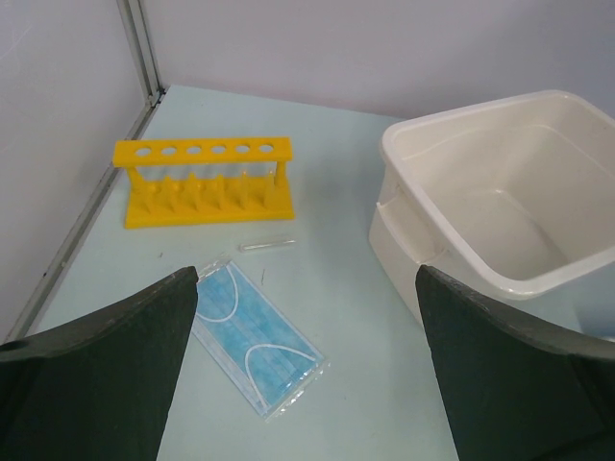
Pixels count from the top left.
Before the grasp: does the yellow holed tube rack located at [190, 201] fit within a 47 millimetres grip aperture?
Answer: no
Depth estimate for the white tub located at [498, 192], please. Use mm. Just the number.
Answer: 628
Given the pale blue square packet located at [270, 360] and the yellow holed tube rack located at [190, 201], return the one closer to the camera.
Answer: pale blue square packet
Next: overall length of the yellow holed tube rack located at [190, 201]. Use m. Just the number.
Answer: 0.216
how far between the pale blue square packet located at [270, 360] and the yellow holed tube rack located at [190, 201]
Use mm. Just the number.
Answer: 255
